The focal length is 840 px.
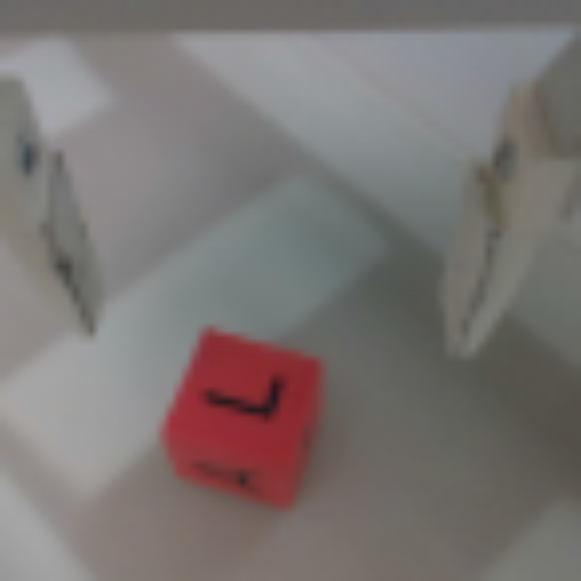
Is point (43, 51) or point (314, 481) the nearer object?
point (314, 481)

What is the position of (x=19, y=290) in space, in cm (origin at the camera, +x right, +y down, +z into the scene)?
(-9.2, 0.0, 28.8)

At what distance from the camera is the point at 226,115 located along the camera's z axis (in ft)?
1.104

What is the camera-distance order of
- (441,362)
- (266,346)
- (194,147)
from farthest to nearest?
(194,147), (441,362), (266,346)

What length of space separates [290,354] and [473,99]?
13.8cm

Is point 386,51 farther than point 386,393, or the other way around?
point 386,51

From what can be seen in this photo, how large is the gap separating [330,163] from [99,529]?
0.160m

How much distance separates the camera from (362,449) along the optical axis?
0.260 meters

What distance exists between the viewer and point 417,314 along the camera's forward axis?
0.287 metres

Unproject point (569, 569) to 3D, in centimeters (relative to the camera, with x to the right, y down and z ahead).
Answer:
(8.0, 8.0, 24.0)

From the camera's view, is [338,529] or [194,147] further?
[194,147]

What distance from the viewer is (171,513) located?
9.75 inches

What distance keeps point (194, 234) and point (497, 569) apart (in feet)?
0.497

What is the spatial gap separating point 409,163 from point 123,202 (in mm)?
111

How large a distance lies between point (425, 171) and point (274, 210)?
62mm

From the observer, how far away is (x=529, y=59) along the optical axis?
287mm

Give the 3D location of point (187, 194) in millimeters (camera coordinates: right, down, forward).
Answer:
(-39, -36, 314)

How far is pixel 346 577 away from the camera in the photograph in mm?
239

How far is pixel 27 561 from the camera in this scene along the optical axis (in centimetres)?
23.9

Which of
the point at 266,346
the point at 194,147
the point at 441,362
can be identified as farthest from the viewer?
the point at 194,147

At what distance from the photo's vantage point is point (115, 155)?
12.74 inches

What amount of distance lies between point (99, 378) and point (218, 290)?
0.166 ft

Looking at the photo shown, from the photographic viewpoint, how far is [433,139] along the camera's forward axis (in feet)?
1.092
